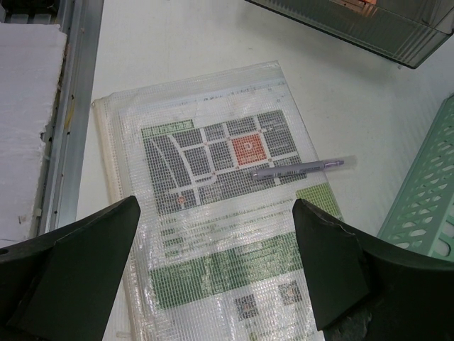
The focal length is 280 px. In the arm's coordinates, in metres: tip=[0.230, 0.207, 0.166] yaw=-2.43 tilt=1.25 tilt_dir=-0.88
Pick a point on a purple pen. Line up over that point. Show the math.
Purple pen: at (298, 169)
Spot straight below the gripper: (210, 241)
Gap right in the image ≈ 0.094 m
Gap up in the image ≈ 0.077 m
Image right, in the arm's axes = (cos(yaw), sin(yaw)) = (cos(-2.43), sin(-2.43)) = (-0.757, -0.653)
Image up, in the arm's axes = (-sin(yaw), cos(yaw)) = (0.653, -0.757)
Move = gap right × image right + gap up × image up = 0.094 × (-0.757, -0.653) + 0.077 × (0.653, -0.757) = (-0.021, -0.120) m
Target = tip + move = (0.230, 0.207) + (-0.021, -0.120) = (0.209, 0.087) m
Length of the move = √((-0.021)² + (-0.120)²) = 0.122 m
Lined up before the move (within 0.02 m)? 0.122 ≥ 0.02, so no
